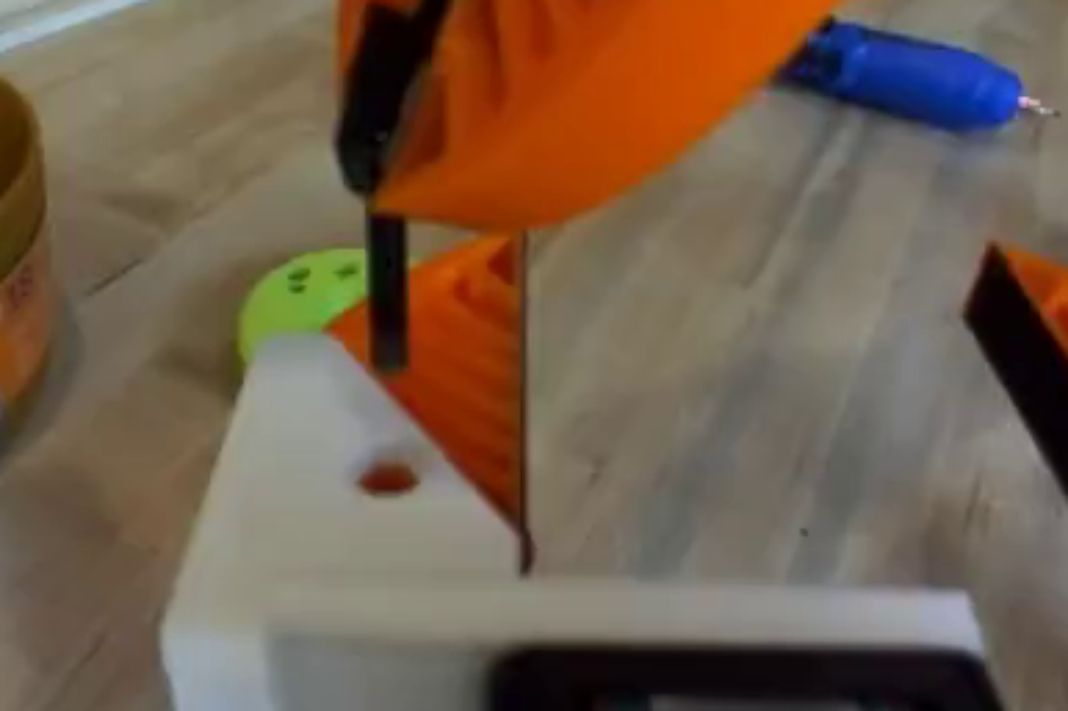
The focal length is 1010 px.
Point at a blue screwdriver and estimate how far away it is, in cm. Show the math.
Position in the image: (928, 81)
Edge pixels: (912, 117), (932, 42)
Size in the image = √((932 − 912)² + (117 − 42)²) = 78 px
Actual size ≈ 4.5 cm
Depth = focal length × actual size / size in the image = 1010 × 4.5 / 78 = 58.3 cm
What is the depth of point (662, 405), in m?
0.40
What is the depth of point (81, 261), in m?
0.42
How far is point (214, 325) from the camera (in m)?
0.40
